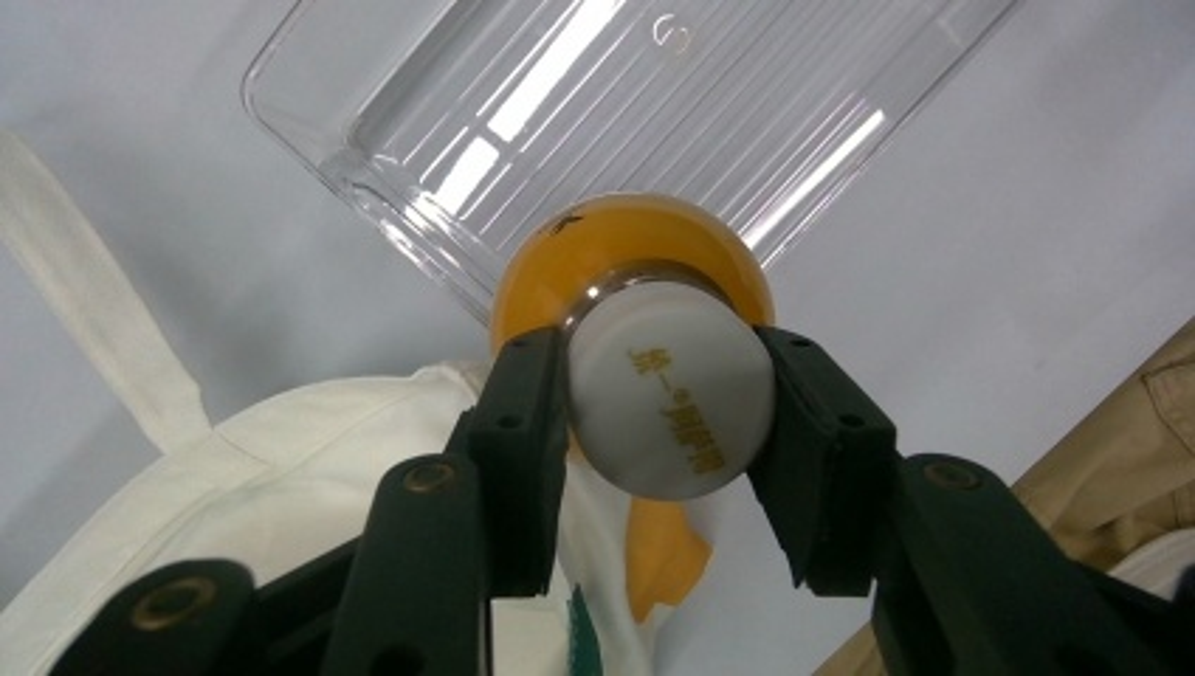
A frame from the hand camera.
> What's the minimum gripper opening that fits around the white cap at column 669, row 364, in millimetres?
30 mm.
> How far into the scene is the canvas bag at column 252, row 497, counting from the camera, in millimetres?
246 mm.
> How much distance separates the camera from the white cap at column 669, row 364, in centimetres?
8.9 cm.
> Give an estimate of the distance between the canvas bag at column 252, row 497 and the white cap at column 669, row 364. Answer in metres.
0.226 m.
